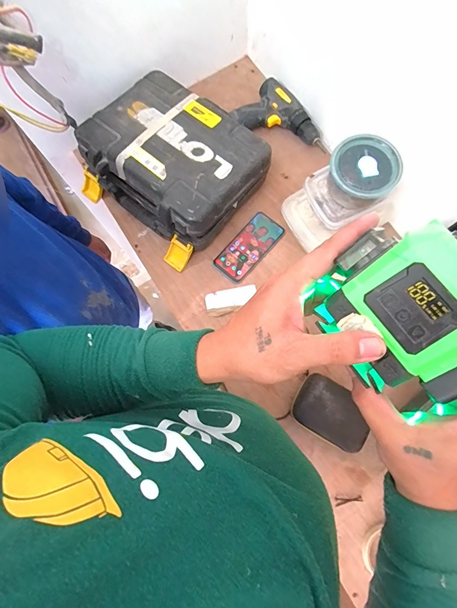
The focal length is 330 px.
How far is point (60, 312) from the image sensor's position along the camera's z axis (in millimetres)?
489

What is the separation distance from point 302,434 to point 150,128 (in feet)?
2.16

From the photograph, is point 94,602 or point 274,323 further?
point 274,323

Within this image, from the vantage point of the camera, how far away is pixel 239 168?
2.077ft

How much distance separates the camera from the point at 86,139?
2.082 ft

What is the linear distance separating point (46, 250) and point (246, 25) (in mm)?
683

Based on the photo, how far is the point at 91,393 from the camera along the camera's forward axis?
31.3 centimetres

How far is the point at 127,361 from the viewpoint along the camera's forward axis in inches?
11.95

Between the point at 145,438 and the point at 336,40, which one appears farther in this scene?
the point at 336,40

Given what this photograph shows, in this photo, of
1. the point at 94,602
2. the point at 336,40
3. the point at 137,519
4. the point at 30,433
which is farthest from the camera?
the point at 336,40

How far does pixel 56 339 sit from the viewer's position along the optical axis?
0.33m

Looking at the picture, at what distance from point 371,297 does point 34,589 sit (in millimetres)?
235

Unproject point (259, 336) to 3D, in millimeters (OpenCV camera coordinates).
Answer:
(23, 25, 248)

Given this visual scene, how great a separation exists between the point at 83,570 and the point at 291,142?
81.4 cm

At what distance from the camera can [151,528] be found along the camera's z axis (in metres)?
0.19

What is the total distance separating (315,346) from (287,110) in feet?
2.29

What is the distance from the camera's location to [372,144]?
0.53 m

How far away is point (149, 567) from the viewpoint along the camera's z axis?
0.576 feet

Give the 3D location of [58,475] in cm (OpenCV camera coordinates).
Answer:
(-9.5, 9.6, 18.6)

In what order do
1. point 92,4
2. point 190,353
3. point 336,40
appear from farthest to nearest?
point 336,40 → point 92,4 → point 190,353

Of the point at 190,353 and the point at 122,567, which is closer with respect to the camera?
the point at 122,567

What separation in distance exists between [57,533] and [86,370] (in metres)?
0.17

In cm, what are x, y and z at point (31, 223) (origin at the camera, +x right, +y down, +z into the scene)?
(-29.4, -12.0, 49.7)
